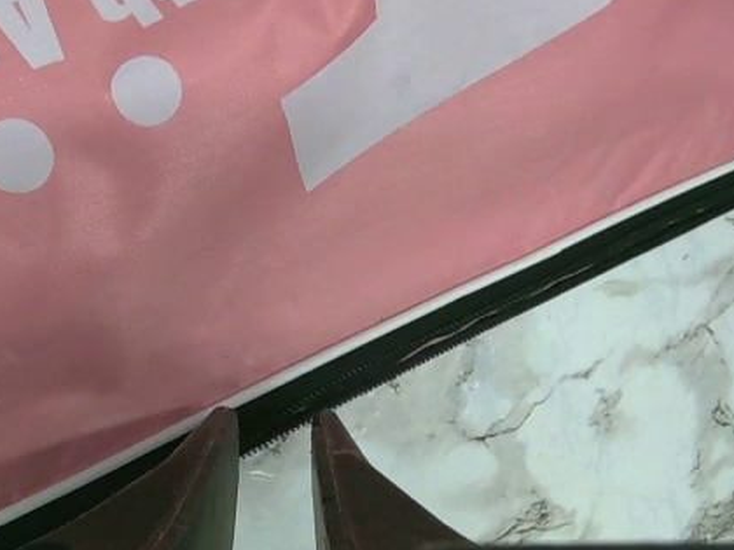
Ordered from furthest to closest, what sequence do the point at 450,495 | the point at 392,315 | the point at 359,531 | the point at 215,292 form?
the point at 450,495 → the point at 392,315 → the point at 215,292 → the point at 359,531

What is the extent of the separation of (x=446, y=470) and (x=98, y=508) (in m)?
0.136

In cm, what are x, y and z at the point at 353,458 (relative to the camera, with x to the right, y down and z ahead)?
(-0.2, 3.0, 11.1)

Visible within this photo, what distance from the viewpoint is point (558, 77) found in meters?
0.176

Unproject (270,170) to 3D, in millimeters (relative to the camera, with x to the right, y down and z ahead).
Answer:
(-21, -22, 145)

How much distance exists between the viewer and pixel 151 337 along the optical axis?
143mm

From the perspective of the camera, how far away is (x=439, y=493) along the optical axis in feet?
0.668

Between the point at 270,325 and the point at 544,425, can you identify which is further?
the point at 544,425

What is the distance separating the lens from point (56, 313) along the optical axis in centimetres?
12.9

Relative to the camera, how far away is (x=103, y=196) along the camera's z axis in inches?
4.99

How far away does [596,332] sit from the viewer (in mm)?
229

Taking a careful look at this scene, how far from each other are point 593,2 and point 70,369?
0.145 metres

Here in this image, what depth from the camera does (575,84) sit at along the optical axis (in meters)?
0.180

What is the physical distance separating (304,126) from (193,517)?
8.7 centimetres

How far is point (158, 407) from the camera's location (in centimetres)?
14.9

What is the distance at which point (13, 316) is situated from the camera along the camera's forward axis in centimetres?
12.4

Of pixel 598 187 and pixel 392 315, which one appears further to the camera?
pixel 598 187

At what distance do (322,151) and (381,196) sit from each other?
0.068ft

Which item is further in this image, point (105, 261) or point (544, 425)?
point (544, 425)

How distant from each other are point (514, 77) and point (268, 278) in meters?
0.075

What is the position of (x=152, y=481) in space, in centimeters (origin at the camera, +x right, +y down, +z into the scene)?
(-3.2, 3.0, 9.6)

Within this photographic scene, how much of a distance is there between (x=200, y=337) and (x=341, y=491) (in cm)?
6.7

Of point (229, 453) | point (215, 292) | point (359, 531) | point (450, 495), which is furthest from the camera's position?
point (450, 495)
